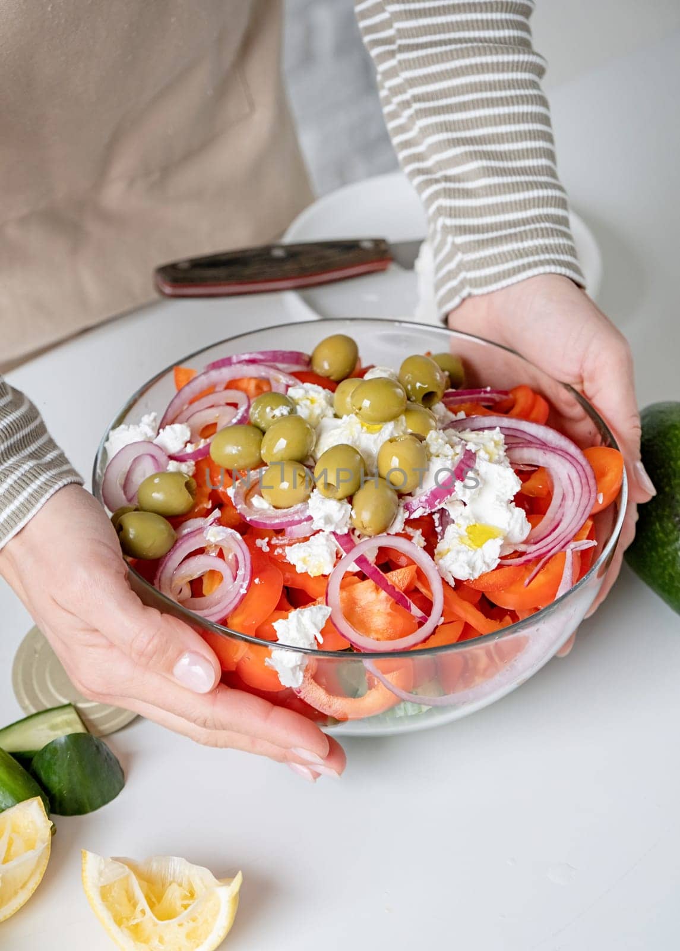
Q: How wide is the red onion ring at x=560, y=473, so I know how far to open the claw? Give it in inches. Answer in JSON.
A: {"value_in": 2.2}
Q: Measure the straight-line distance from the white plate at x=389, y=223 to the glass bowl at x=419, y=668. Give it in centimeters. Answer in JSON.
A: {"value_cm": 47.7}
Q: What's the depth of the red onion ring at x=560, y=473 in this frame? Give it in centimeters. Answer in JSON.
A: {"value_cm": 60.0}
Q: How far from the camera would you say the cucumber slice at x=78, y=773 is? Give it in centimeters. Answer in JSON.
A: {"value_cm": 58.7}
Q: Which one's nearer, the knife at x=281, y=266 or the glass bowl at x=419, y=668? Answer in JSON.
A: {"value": "glass bowl"}
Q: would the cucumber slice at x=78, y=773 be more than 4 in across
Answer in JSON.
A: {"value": false}
